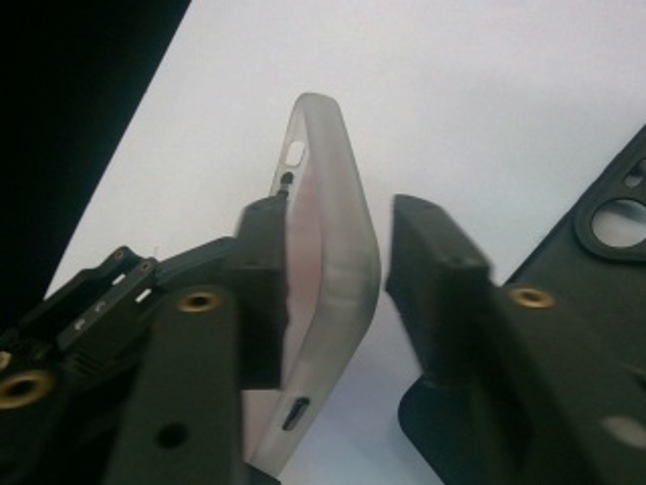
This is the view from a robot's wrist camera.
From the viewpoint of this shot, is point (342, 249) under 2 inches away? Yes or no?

no

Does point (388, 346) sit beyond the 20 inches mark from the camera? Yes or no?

no

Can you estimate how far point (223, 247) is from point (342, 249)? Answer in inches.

4

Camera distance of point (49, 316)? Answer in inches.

7

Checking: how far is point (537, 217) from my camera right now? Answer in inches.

7

